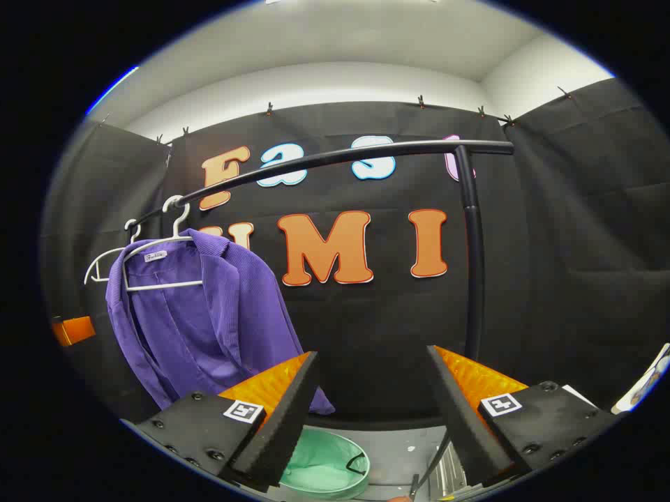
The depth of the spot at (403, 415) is 0.88 m.
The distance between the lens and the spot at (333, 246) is 0.92 m.
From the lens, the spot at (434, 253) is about 0.88 m away.
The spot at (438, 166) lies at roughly 0.87 m from the camera.
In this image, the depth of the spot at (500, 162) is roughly 0.84 m.
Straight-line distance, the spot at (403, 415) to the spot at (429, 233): 1.14 m.
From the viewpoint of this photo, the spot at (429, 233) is 0.88 m away.
